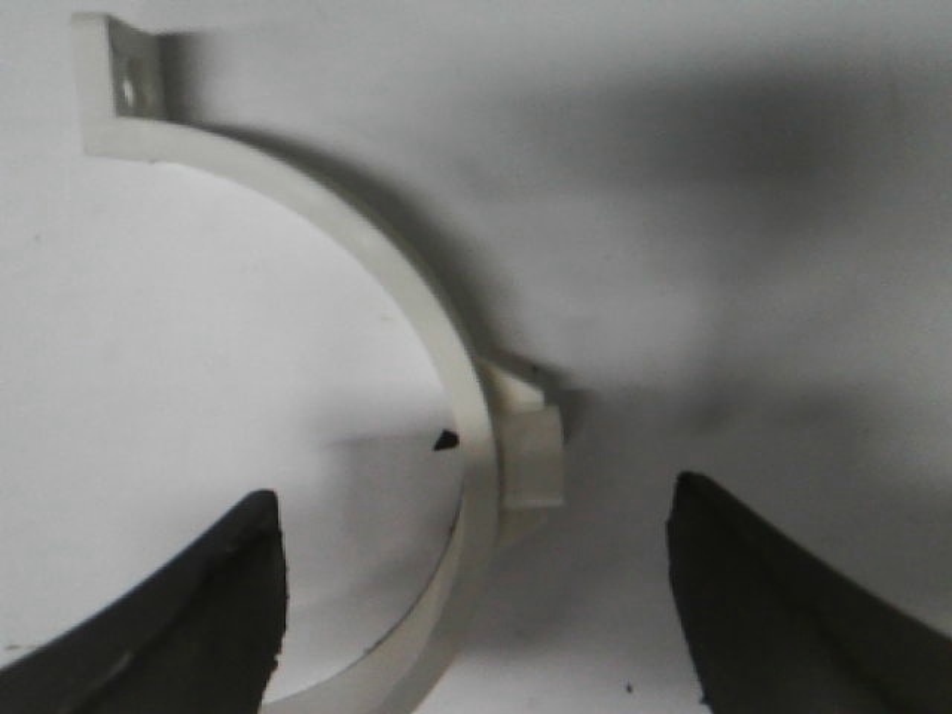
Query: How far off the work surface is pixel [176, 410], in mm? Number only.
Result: 0
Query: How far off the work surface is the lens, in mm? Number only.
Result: 140
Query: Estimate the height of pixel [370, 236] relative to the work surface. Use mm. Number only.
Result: 21
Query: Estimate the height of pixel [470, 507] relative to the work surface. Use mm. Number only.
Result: 18
